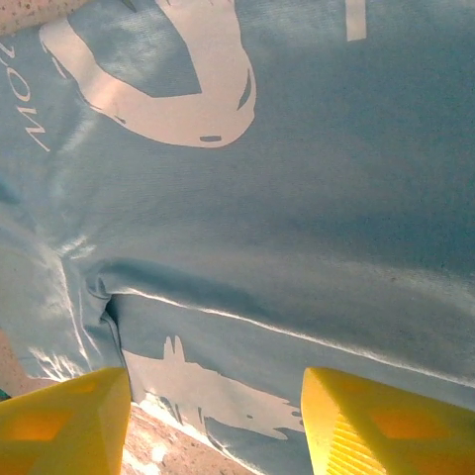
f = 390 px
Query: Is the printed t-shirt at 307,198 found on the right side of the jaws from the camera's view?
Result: yes
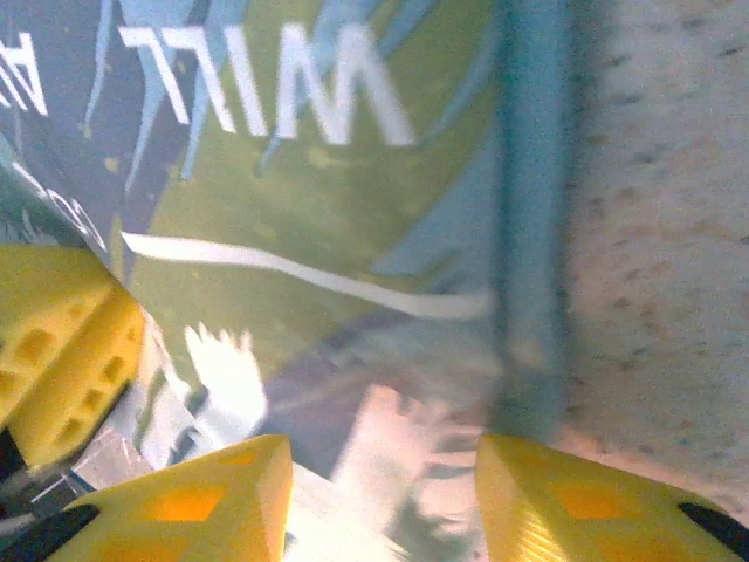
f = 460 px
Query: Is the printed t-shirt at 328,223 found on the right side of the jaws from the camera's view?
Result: no
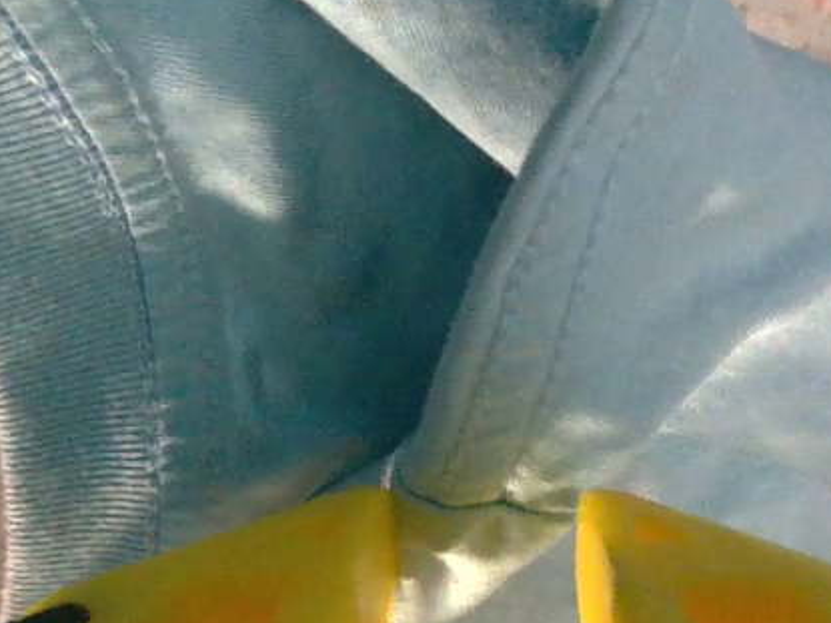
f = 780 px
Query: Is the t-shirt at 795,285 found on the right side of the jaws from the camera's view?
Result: yes
